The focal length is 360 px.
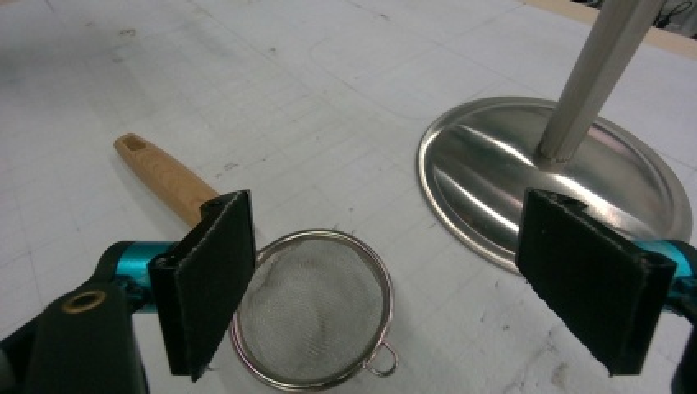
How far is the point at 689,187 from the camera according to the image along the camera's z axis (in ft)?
0.660

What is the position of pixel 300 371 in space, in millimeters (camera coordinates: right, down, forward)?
(-20, 72, 147)

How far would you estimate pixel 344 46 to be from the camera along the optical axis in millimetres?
319

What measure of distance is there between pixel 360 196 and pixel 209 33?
254 mm

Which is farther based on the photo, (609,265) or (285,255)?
(285,255)

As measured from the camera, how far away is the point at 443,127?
0.777 ft

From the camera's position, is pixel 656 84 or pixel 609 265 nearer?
pixel 609 265

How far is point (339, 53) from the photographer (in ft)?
1.019

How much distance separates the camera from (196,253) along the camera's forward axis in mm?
68

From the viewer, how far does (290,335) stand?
0.514 feet

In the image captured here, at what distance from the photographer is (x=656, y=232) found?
17.4 cm

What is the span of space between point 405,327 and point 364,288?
0.026 metres

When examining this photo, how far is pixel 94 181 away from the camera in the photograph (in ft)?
0.728

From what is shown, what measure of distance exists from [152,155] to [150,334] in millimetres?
104

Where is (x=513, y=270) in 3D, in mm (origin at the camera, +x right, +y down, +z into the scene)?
(79, 35, 170)

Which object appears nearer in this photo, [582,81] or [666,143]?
[582,81]

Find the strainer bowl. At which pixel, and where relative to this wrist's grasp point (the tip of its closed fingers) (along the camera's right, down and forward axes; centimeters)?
[316,307], offset (-2.3, 4.5, 5.2)

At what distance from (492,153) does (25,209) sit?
278 millimetres
